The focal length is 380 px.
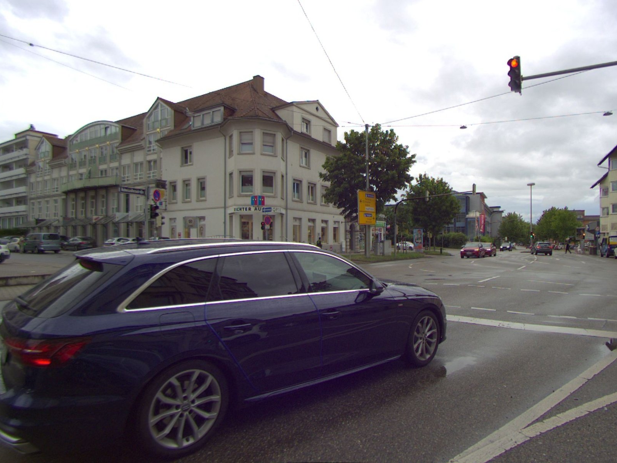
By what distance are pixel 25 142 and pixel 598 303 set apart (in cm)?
7314

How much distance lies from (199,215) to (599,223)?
2392 inches

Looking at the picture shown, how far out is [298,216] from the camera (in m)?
37.4

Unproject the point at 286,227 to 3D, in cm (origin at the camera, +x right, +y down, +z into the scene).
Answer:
(-204, -39, 3553)

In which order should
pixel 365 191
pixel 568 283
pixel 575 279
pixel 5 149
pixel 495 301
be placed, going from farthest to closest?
pixel 5 149
pixel 365 191
pixel 575 279
pixel 568 283
pixel 495 301

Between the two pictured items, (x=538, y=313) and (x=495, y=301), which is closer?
(x=538, y=313)

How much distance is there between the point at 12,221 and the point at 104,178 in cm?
2929

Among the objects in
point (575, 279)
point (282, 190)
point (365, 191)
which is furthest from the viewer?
point (282, 190)

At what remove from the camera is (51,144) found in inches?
2203

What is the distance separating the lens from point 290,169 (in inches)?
1424

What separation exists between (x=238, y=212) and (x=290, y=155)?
791cm

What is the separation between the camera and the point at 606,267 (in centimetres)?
1766

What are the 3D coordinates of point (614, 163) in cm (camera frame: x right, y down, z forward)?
(4283, -917, 5119)

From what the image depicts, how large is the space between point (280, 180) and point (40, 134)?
144 ft

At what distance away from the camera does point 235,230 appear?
32.3 metres

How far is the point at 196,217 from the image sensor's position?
36.6 meters

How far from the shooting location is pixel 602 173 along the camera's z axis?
5793cm

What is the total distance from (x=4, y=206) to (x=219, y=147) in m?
50.0

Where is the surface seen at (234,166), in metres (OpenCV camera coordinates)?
(-6.20, -5.27, 32.34)

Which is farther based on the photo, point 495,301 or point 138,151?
point 138,151

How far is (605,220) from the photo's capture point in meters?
52.7

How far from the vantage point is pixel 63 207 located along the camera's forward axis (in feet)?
173

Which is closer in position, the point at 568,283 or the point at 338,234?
the point at 568,283
